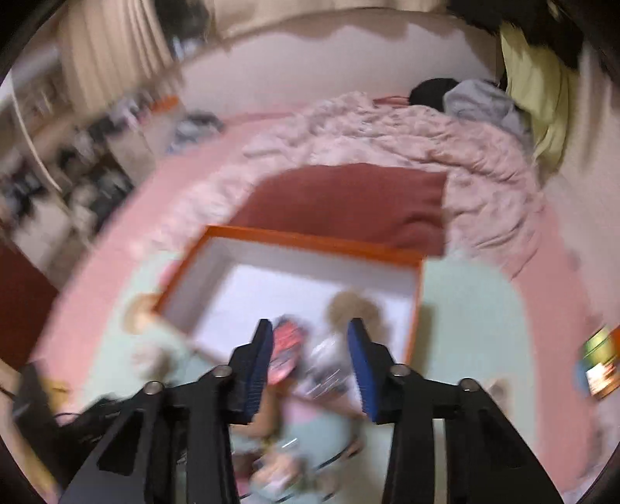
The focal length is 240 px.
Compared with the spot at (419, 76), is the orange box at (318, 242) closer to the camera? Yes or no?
Yes.
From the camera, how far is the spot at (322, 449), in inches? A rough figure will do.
Measured from the camera, the spot at (322, 449) is 6 inches away.
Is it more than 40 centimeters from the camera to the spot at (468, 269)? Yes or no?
No.
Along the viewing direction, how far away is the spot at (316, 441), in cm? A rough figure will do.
The z-distance from the camera to the spot at (316, 441) is 17 centimeters.
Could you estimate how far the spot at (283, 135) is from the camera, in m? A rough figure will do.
Seen from the camera, the spot at (283, 135) lies at a depth of 0.78 meters.
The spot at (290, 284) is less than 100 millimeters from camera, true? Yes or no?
No.
